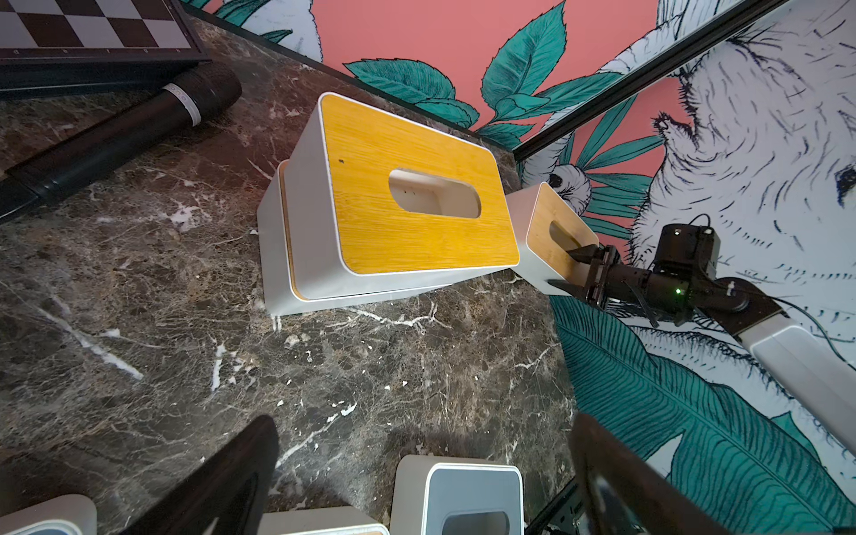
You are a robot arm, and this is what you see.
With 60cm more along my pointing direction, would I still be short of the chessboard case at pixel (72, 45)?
No
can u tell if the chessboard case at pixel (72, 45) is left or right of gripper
With the gripper as reference, the chessboard case at pixel (72, 45) sits to the left.
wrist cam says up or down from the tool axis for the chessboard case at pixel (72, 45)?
To face the chessboard case at pixel (72, 45) head-on, the arm should shift in its camera frame up.
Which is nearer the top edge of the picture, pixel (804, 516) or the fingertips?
The fingertips are closer to the top edge than pixel (804, 516).
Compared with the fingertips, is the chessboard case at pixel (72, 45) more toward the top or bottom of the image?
The chessboard case at pixel (72, 45) is nearer the top of the image than the fingertips.
